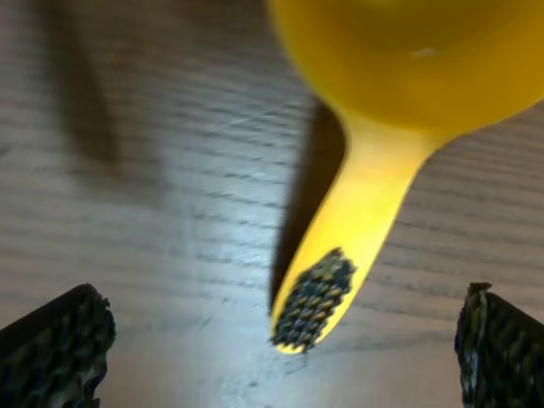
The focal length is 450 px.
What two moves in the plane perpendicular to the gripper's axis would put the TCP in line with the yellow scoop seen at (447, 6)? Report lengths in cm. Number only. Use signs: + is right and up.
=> +3.6, +5.8
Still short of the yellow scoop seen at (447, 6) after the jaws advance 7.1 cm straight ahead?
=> nope
